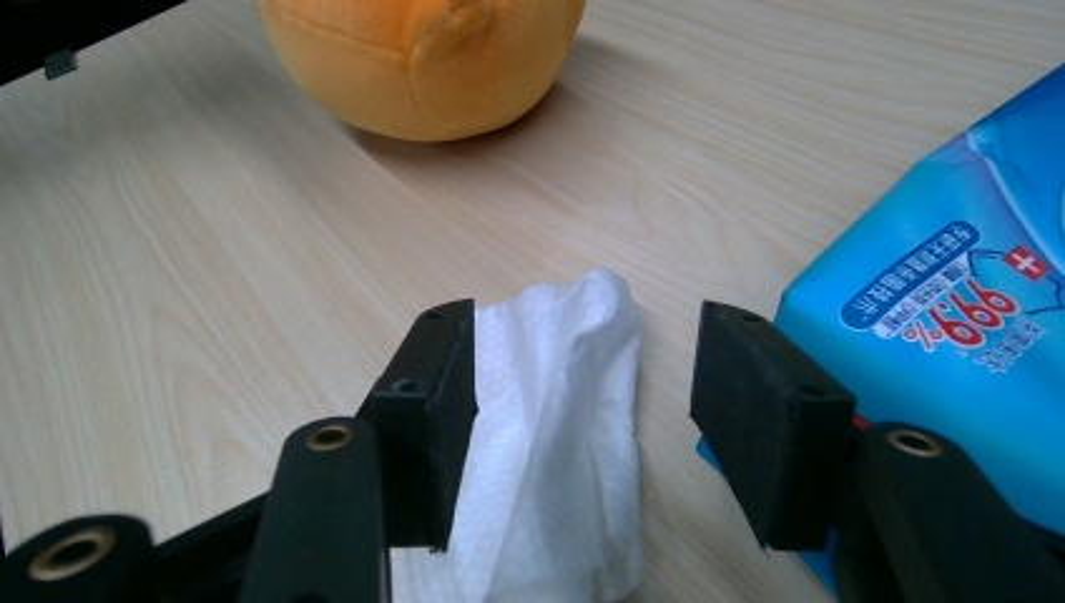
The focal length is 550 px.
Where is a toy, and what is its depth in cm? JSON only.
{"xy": [428, 69], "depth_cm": 20.5}
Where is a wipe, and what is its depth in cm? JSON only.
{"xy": [546, 533], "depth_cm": 12.8}
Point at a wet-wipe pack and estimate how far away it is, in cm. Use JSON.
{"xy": [923, 307], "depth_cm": 9.9}
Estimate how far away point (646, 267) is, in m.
0.197
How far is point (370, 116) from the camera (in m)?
0.230
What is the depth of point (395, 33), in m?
0.196
